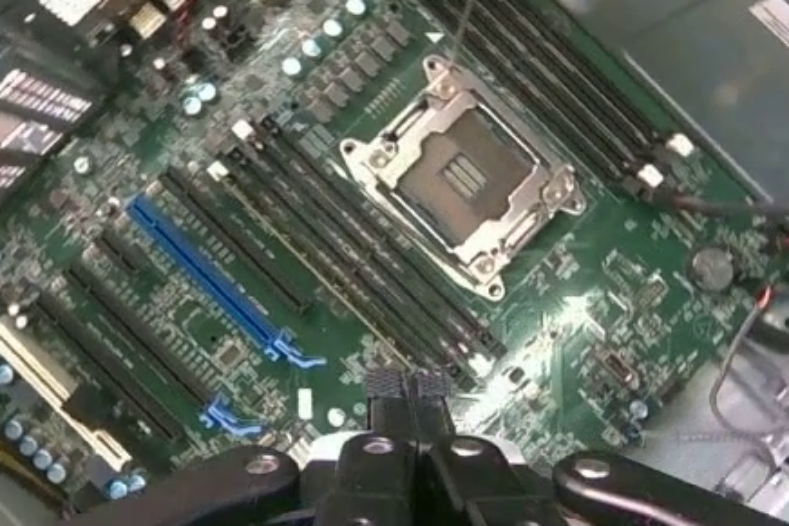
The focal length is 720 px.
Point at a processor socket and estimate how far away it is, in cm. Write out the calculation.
Position in the image: (460, 170)
Edge pixels: (400, 114), (529, 237)
Size in pixels = √((529 - 400)² + (237 - 114)²) = 178 px
True size ≈ 8.3 cm
Depth = focal length × true size / size in pixels = 720 × 8.3 / 178 = 33.6 cm
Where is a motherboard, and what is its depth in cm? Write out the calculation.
Position in the image: (362, 159)
Edge pixels: (102, 496), (576, 23)
Size in pixels = √((576 - 102)² + (496 - 23)²) = 670 px
True size ≈ 30.9 cm
Depth = focal length × true size / size in pixels = 720 × 30.9 / 670 = 33.2 cm
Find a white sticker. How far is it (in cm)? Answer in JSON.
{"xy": [773, 11], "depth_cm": 23.4}
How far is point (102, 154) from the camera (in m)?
0.33
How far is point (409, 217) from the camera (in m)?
0.33
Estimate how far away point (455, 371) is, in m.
0.32
